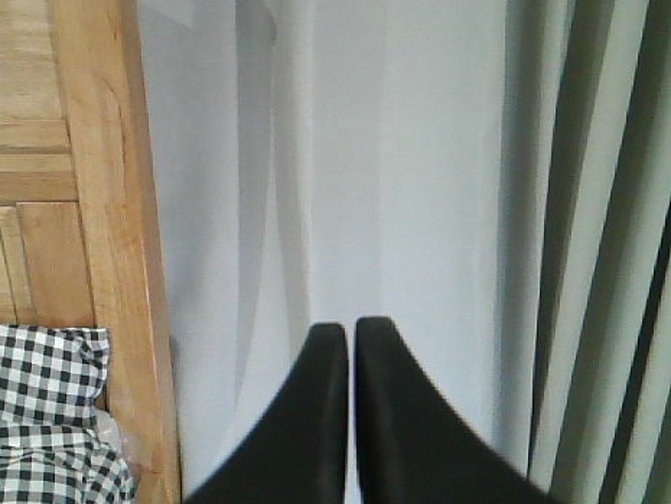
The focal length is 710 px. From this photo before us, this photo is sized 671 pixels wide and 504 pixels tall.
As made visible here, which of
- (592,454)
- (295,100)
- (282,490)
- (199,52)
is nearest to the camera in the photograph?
(282,490)

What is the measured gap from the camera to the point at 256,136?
2.725 feet

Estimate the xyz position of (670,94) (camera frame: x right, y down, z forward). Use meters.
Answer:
(0.412, -0.194, 0.869)

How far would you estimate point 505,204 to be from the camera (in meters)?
0.921

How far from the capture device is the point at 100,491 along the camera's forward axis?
2.372 feet

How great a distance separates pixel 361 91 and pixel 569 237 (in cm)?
36.1

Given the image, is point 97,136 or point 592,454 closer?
point 97,136

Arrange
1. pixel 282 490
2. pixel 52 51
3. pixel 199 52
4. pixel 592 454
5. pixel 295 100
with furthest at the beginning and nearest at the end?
pixel 592 454 → pixel 199 52 → pixel 295 100 → pixel 52 51 → pixel 282 490

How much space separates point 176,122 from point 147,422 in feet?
1.117

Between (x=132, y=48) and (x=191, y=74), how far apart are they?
0.132m

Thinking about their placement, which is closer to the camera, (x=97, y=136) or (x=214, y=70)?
(x=97, y=136)

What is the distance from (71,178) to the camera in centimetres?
71.1

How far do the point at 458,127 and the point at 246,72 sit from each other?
0.820ft

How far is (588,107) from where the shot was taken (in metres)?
0.877

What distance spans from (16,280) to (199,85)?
11.26 inches

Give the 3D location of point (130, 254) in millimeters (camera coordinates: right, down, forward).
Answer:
(-209, 2, 740)

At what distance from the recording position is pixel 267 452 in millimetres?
82

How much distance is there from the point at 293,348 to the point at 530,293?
0.335 meters

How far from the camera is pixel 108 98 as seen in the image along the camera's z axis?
0.668 m

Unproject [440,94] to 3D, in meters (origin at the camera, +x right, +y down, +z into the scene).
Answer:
(0.118, -0.176, 0.789)

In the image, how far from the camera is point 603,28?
828 mm

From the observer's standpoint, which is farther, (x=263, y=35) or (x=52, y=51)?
(x=263, y=35)

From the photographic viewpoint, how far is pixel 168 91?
0.808 meters
